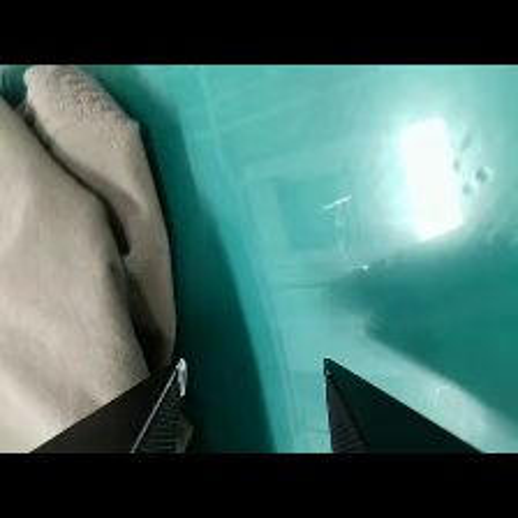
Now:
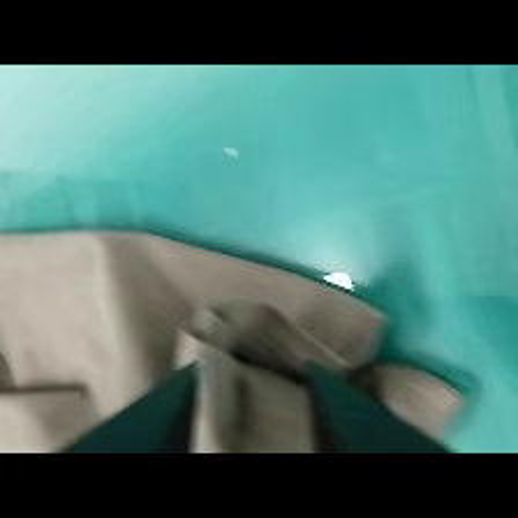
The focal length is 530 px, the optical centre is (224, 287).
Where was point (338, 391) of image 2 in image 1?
on the gripper
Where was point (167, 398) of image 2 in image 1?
on the gripper
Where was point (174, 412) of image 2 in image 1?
on the gripper
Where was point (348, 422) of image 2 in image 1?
on the gripper
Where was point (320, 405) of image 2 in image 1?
on the gripper
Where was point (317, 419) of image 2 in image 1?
on the gripper
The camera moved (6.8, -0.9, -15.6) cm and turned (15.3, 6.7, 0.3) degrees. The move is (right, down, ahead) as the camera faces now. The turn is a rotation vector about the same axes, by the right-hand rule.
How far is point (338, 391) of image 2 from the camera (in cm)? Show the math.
Same point in image 1: it moves with the camera, so can't triangulate
Depth ≈ 16.2 cm
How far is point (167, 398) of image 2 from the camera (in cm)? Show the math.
Same point in image 1: it moves with the camera, so can't triangulate
Depth ≈ 15.9 cm
